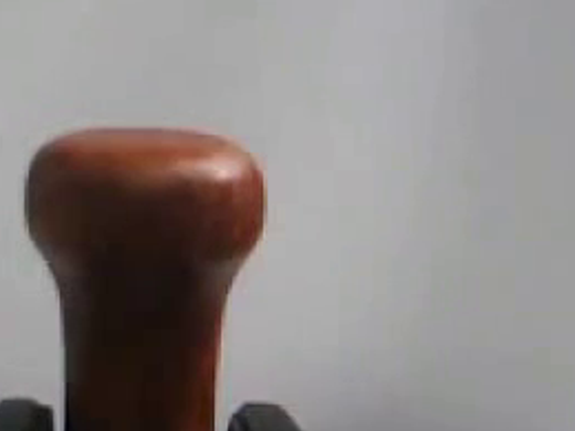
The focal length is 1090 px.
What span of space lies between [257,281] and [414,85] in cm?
15.6

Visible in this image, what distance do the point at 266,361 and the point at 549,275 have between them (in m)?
0.183

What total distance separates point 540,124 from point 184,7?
0.226 m

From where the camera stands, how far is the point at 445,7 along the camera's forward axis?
67.7 cm

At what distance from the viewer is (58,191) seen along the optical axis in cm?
10.7

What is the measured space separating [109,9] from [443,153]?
0.224 metres

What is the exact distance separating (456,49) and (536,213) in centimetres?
11.2

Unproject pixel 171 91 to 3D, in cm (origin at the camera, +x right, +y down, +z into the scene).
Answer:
(-7.2, -7.8, 68.2)

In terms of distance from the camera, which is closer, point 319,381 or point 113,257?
point 113,257

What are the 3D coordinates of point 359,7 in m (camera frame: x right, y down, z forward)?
(0.042, -0.126, 0.676)

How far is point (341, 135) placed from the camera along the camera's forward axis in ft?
2.263

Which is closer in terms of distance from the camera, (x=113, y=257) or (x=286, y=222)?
(x=113, y=257)

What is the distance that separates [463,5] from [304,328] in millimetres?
222

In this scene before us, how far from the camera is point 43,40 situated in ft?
2.204

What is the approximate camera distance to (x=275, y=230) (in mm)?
701

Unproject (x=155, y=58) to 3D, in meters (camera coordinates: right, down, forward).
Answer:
(-0.082, -0.098, 0.677)

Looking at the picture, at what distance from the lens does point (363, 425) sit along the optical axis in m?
0.726

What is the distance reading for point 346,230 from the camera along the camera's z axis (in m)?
0.701

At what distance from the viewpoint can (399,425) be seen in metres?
0.726

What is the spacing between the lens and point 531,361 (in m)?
0.716
